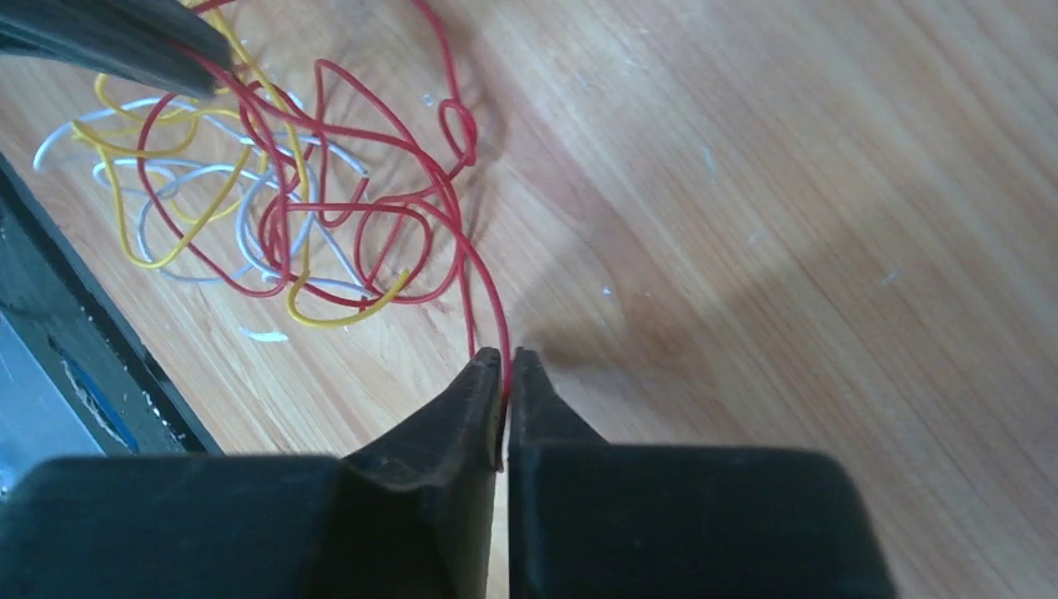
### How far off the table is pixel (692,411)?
0 mm

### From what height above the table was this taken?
118 mm

